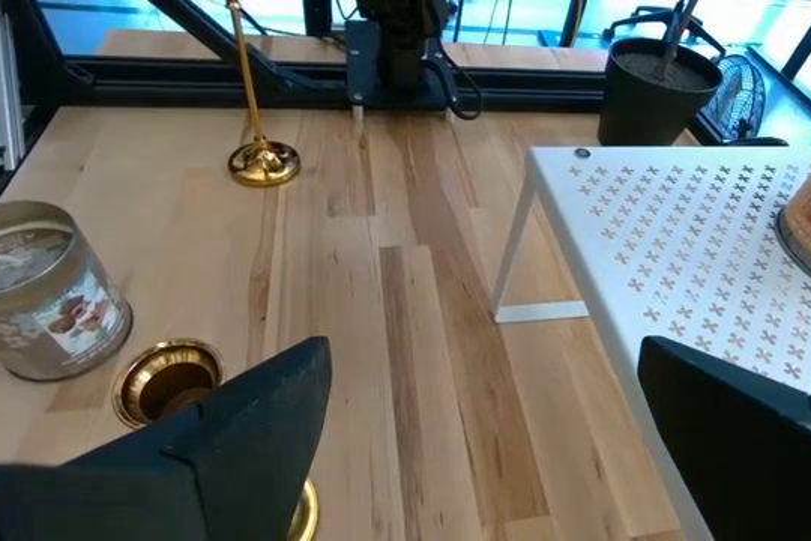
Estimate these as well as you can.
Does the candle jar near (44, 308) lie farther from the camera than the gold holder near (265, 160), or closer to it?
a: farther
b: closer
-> b
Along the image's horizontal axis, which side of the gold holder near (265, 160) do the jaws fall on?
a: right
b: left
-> a
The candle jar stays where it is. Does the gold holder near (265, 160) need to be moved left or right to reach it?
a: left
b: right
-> a
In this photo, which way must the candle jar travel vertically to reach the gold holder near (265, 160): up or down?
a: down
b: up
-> b
